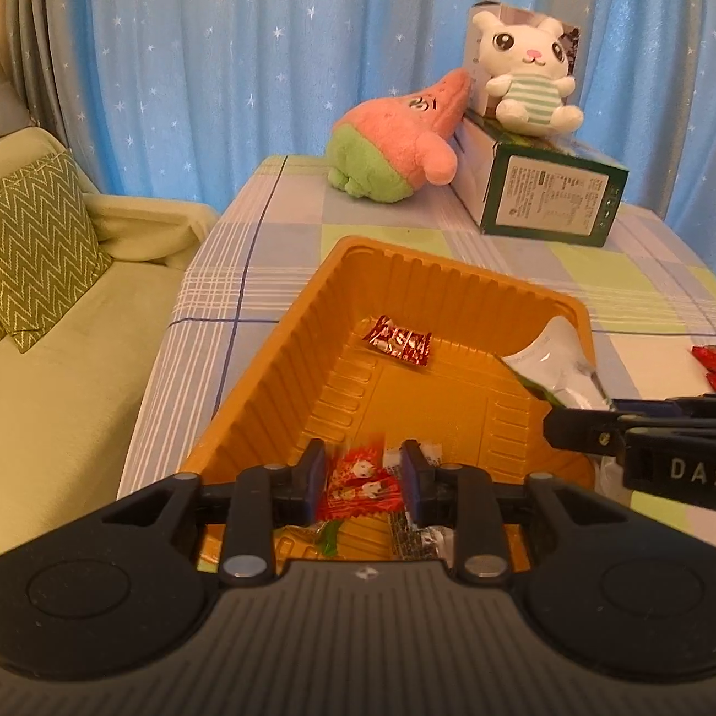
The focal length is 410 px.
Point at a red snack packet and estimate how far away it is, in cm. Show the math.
Pixel: (408, 346)
Opposite edges: (371, 329), (428, 352)
Size in the image = √((428 - 371)² + (352 - 329)²) = 61 px
True size ≈ 4.9 cm
Depth = focal length × true size / size in the image = 410 × 4.9 / 61 = 32.9 cm
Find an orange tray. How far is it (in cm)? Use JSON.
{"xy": [314, 381], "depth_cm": 29.0}
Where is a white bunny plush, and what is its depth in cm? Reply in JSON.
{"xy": [525, 58], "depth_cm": 38.1}
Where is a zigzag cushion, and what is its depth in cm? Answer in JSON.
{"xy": [23, 239], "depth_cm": 67.0}
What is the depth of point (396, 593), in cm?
5.4
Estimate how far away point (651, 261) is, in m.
0.512
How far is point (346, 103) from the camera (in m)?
0.749
